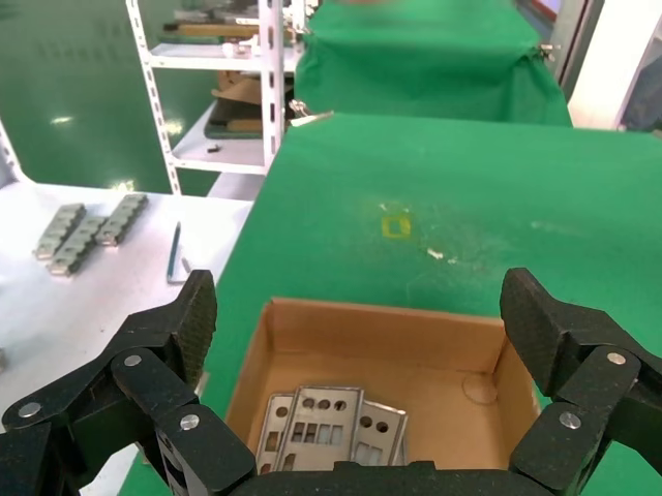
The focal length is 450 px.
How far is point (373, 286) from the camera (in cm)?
43.2
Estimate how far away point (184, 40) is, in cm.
142.3
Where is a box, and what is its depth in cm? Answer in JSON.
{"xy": [432, 362], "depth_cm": 34.2}
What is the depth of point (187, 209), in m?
0.701
